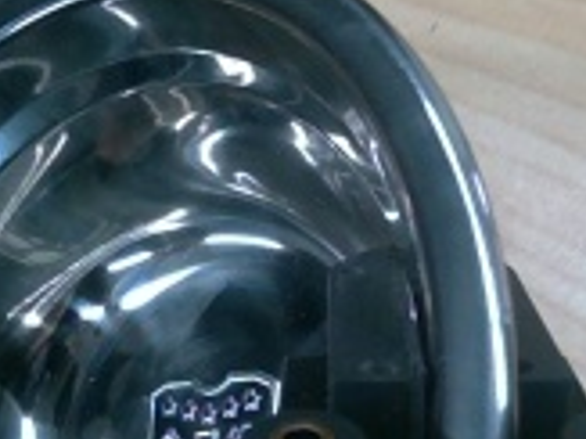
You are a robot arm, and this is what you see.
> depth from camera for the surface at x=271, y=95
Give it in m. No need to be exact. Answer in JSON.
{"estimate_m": 0.14}
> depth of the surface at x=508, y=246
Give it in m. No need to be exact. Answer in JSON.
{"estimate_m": 0.13}
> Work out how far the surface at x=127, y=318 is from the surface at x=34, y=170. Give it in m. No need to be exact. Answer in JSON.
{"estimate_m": 0.04}
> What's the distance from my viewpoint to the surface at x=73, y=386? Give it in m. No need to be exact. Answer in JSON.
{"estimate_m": 0.17}
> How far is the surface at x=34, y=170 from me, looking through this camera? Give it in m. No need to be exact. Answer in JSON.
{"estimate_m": 0.18}
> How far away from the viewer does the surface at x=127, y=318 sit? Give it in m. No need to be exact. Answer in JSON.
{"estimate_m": 0.17}
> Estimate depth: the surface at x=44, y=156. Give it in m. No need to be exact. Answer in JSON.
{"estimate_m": 0.17}
